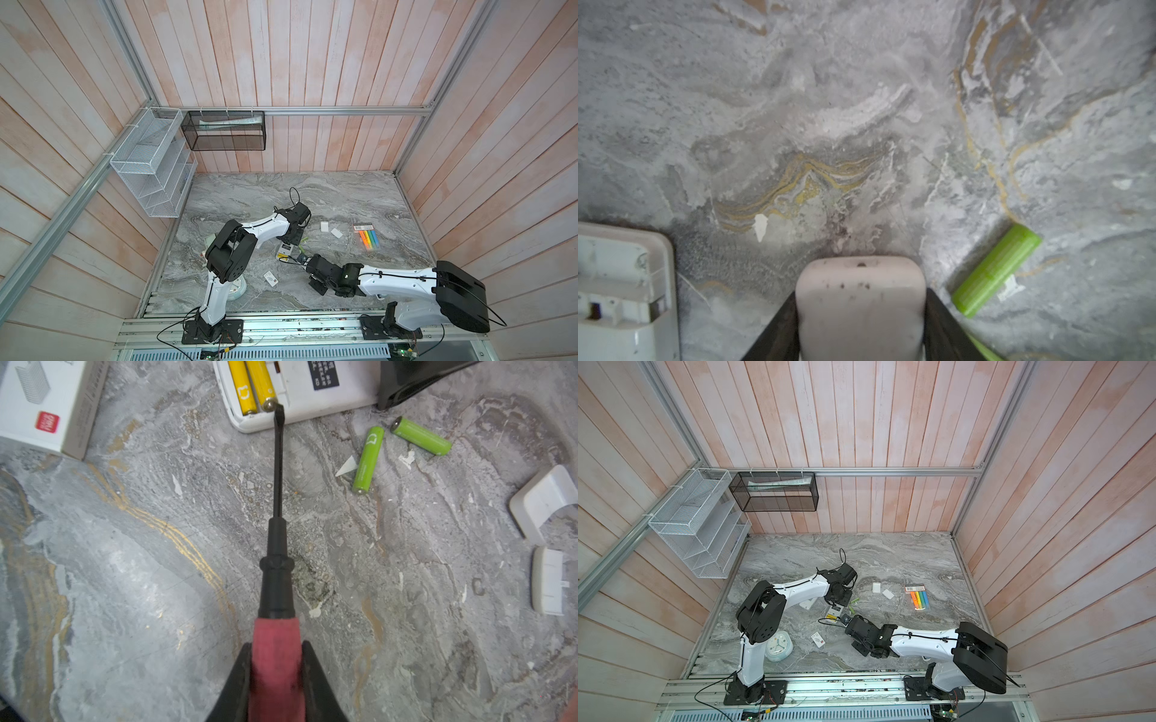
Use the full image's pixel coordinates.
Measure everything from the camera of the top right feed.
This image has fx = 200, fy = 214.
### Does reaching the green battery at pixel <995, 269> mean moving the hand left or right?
For the green battery at pixel <995, 269>, it's right.

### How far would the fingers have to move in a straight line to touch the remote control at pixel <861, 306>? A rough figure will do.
About 2 cm.

